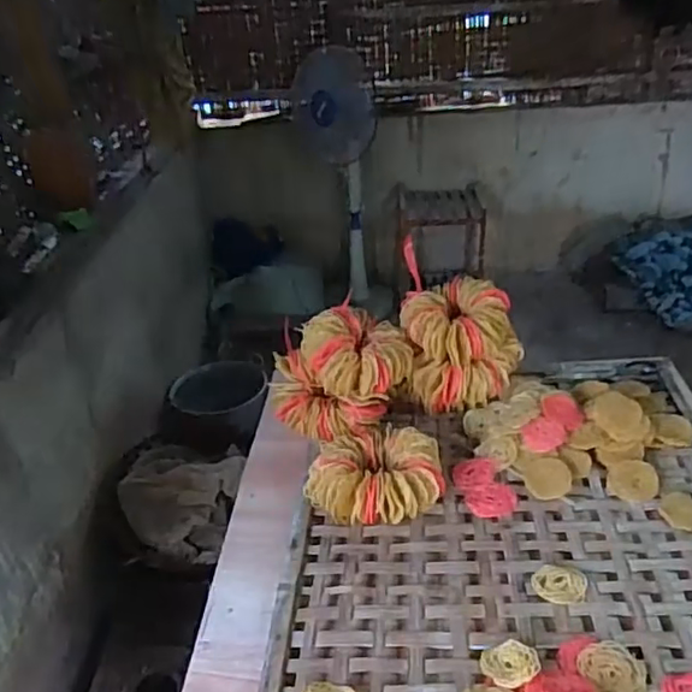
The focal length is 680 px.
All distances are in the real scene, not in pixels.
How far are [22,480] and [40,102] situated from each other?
833 millimetres

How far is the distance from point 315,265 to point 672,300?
1.377m

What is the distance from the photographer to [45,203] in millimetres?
1606

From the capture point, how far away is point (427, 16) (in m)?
2.427

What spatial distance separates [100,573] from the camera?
1.583 m

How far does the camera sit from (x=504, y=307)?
3.486 ft

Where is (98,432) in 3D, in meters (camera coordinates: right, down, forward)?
(-0.608, 0.214, 1.681)

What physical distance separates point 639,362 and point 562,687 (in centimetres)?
66.4

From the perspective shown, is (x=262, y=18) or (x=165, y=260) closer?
(x=165, y=260)

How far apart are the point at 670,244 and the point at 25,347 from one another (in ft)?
7.512

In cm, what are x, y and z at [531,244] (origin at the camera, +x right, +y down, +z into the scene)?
(75.7, -40.9, 280.4)

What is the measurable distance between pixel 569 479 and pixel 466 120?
1935 mm

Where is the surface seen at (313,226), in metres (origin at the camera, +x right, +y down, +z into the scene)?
(-0.126, -0.465, 2.728)

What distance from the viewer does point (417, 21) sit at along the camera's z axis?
243.0cm

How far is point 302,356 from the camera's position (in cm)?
105.9

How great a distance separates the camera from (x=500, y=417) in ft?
3.523

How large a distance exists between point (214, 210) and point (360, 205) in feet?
1.874

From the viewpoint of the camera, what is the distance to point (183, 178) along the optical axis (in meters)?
2.152

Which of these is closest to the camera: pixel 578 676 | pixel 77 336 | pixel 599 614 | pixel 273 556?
pixel 578 676

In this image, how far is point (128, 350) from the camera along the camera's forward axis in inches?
73.75

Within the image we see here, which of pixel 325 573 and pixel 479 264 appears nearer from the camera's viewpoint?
pixel 325 573

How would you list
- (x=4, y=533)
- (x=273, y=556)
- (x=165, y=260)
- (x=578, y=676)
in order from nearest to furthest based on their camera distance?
(x=578, y=676) → (x=273, y=556) → (x=4, y=533) → (x=165, y=260)

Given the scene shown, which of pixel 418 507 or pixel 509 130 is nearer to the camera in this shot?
pixel 418 507
